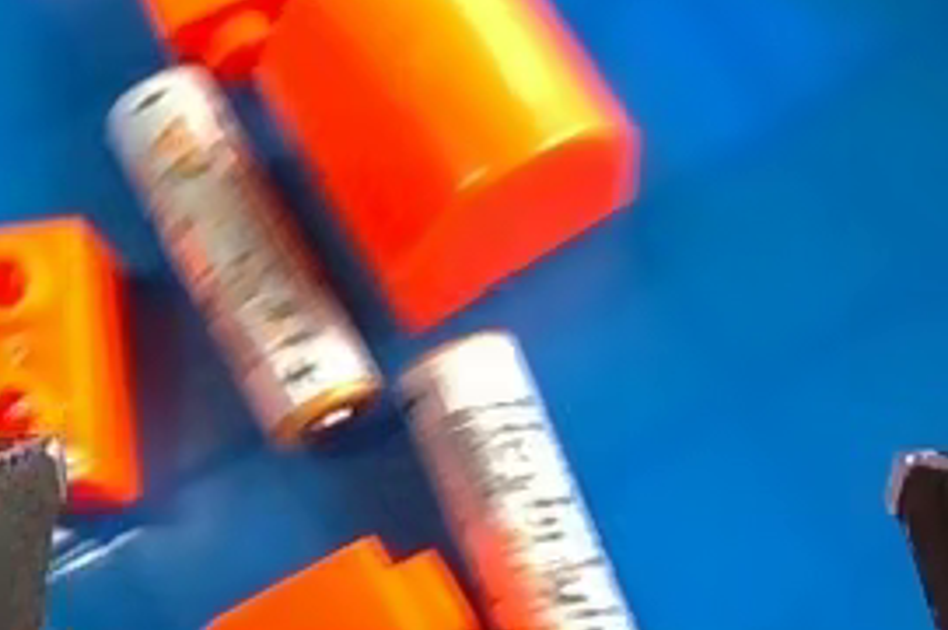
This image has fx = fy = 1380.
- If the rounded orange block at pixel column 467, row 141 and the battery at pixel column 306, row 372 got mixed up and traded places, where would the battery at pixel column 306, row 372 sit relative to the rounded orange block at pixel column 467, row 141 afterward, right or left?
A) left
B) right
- B
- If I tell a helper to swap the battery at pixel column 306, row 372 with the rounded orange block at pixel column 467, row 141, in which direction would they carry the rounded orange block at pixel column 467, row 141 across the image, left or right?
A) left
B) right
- A
